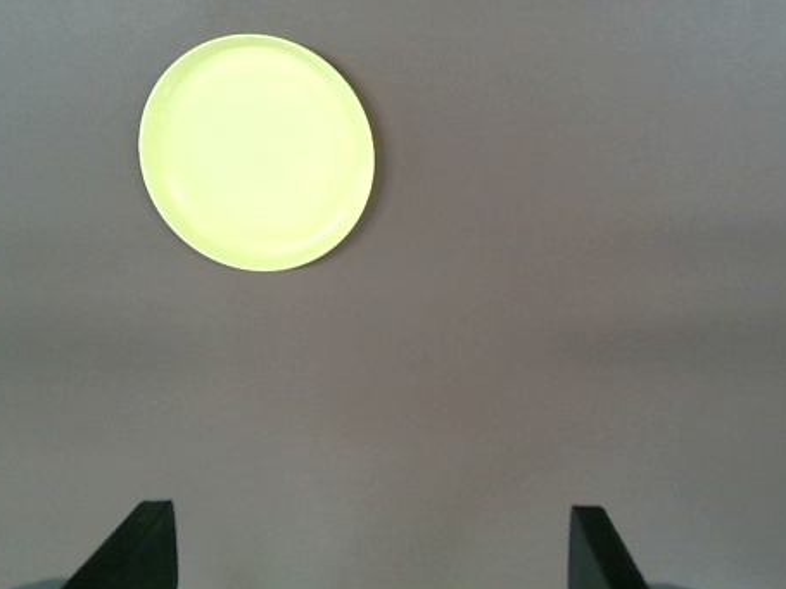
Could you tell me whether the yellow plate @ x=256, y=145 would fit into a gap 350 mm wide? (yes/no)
Yes
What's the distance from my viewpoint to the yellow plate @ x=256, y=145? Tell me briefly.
In this image, the depth of the yellow plate @ x=256, y=145 is roughly 53.9 cm.
